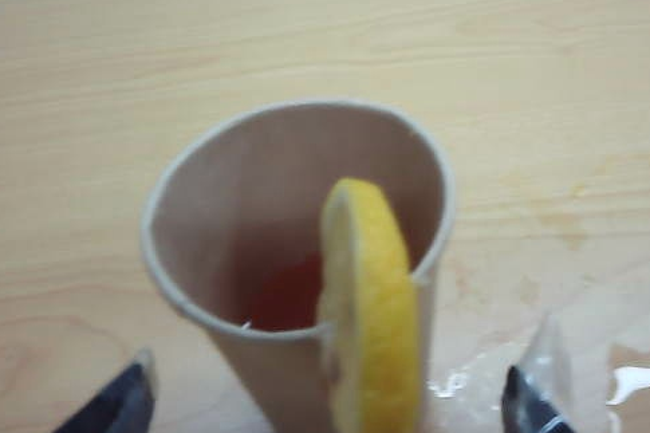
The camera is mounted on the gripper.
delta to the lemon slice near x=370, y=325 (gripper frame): right by 0.3 inches; up by 0.6 inches; back by 0.1 inches
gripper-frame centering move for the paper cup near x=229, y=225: left by 1.3 inches; down by 0.9 inches
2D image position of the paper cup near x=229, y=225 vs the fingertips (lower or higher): higher
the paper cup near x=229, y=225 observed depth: 6.7 inches
